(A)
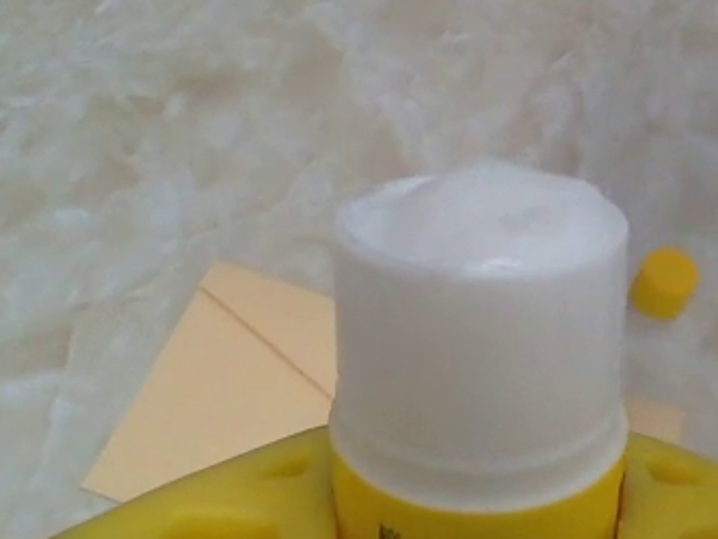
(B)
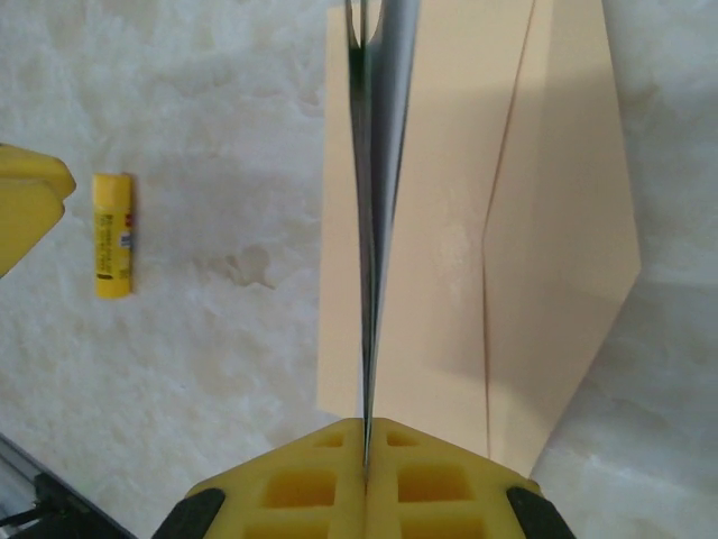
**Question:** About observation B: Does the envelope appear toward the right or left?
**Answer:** right

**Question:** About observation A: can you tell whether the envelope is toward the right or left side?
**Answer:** left

